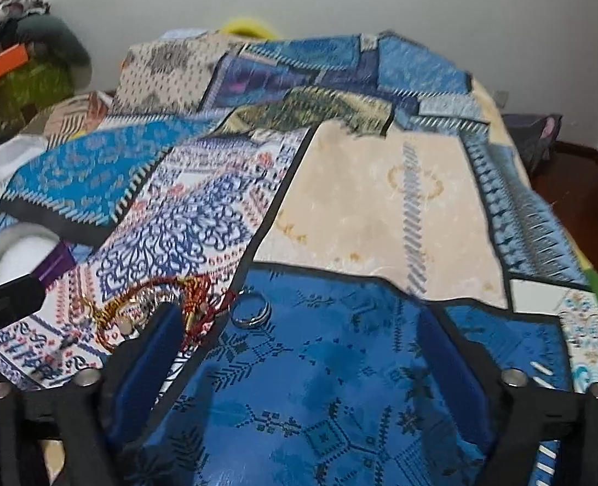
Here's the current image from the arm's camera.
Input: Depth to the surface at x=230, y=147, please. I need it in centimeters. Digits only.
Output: 35.1
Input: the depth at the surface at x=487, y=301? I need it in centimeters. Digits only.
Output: 18.6
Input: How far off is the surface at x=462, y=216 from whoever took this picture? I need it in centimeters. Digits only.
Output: 25.9
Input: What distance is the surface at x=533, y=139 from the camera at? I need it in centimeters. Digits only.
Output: 119.5
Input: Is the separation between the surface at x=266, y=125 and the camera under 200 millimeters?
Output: nope
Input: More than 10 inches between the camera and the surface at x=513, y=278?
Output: nope
